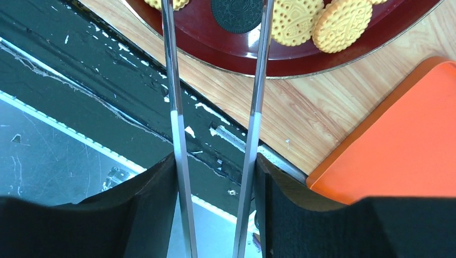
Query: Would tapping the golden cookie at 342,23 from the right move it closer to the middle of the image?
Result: Yes.
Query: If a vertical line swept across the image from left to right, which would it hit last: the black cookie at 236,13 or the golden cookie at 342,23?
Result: The golden cookie.
